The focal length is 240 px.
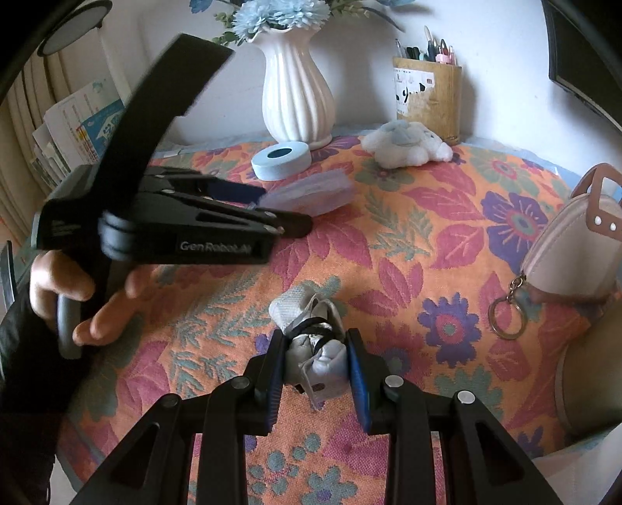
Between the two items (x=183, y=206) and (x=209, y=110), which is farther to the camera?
(x=209, y=110)

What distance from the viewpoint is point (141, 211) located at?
74 mm

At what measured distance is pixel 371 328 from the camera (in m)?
0.129

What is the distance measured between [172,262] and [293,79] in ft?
0.813

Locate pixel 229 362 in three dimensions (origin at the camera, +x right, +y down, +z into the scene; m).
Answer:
(-0.049, 0.051, 0.128)

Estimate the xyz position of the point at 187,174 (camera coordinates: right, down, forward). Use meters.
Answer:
(-0.100, -0.080, 0.158)

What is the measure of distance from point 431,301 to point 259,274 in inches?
4.51

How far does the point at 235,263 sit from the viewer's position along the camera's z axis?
0.350 feet

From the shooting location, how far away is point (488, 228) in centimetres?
15.6

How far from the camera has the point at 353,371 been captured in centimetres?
8.1

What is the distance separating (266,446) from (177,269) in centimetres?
15.8

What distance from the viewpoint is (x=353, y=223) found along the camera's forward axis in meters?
0.182

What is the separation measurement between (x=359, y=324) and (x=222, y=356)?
0.083m

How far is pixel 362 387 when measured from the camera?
0.219 ft

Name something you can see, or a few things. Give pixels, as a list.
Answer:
- key ring [507,316]

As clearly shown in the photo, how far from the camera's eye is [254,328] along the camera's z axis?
0.140 m

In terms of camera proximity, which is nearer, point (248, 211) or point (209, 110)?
point (248, 211)

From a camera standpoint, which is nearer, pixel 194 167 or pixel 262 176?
pixel 262 176
